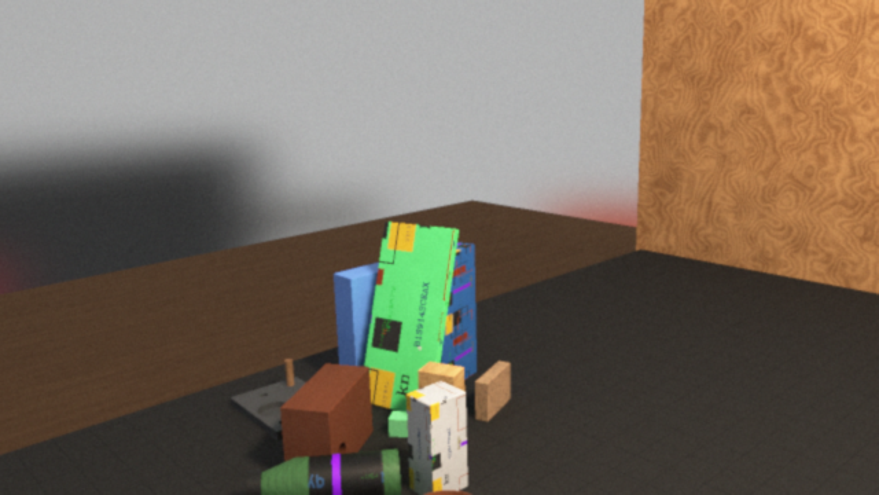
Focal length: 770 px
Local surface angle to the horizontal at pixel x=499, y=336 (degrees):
0
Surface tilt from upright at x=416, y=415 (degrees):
0
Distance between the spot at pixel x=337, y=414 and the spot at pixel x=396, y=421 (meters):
0.105
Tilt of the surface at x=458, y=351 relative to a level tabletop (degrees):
90
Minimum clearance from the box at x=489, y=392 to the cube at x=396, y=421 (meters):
0.076
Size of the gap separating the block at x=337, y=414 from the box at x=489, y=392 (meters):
0.119
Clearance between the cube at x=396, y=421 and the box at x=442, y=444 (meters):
0.086
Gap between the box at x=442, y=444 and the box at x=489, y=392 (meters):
0.119
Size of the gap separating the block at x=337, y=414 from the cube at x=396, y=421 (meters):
0.021
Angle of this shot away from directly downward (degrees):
76
